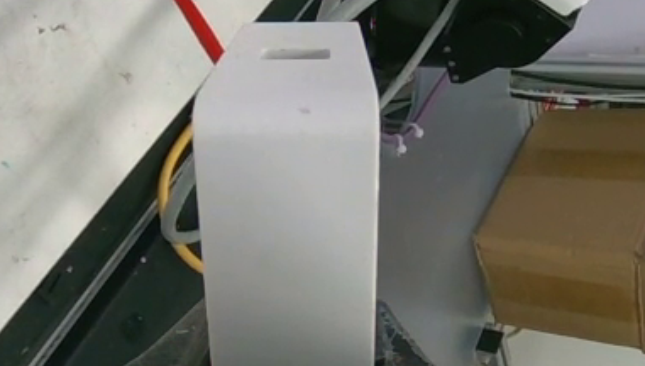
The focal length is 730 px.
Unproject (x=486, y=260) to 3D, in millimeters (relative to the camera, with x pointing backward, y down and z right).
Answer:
(-829, 88, 187)

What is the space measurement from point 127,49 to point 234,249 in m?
0.29

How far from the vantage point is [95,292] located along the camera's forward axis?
354 millimetres

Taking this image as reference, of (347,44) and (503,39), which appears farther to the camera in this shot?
(503,39)

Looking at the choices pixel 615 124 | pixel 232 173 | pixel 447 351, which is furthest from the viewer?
pixel 615 124

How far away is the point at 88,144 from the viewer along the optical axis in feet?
1.12

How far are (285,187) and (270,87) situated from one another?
13mm

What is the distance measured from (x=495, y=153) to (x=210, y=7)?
20.45 inches

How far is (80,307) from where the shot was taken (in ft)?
1.14

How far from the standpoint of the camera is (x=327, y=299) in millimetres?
95

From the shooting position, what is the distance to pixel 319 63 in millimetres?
105

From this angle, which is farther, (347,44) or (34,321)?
(34,321)

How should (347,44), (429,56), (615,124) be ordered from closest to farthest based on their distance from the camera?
(347,44) → (429,56) → (615,124)

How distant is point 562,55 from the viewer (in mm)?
870

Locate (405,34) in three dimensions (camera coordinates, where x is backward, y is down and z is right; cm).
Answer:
(-51.7, -10.2, 5.8)

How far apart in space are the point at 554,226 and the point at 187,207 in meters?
0.52

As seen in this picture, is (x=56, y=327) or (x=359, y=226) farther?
(x=56, y=327)

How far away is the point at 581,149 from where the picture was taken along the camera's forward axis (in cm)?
87.5

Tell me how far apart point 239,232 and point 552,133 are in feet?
2.90

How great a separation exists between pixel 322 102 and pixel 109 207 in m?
0.29

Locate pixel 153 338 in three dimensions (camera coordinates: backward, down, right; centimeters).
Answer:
(-38.9, 8.3, -9.0)

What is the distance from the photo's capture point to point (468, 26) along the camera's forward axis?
0.47 metres

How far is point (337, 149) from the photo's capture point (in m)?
0.09
